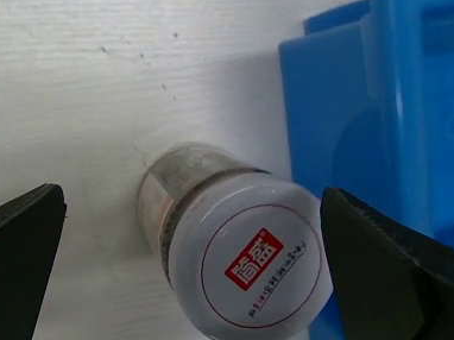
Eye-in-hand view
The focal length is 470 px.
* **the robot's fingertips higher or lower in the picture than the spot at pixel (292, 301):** higher
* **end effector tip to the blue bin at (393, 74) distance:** 7.6 centimeters
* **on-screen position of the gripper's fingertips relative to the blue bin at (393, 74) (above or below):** below
